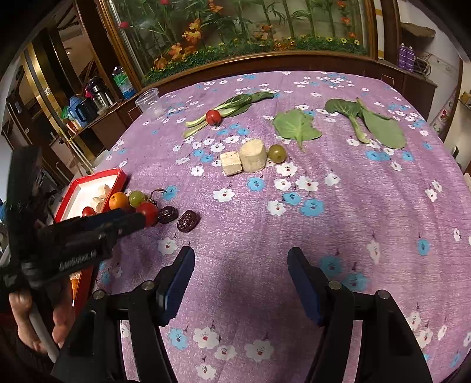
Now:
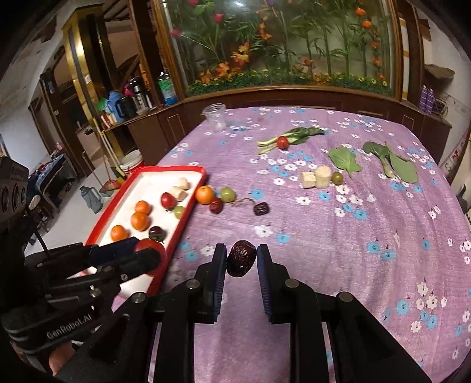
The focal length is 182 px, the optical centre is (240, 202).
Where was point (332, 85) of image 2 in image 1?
[296, 49]
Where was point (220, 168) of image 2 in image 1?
[143, 164]
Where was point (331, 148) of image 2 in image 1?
[279, 113]
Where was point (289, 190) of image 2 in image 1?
[208, 182]
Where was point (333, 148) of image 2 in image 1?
[282, 112]
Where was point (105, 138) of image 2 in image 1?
[74, 145]
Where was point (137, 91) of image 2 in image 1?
[96, 91]
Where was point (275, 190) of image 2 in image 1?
[190, 184]
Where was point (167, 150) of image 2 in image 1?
hidden
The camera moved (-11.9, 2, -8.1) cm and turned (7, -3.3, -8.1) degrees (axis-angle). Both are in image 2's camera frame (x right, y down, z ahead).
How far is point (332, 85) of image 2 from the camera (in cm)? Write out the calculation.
Match in image 1: (296, 49)
Lens distortion: too large to triangulate
Depth by eye ≈ 100.3 cm
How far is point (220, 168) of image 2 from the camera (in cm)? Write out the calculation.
Match in image 1: (143, 164)
Lens distortion: too large to triangulate
Depth by eye ≈ 41.5 cm
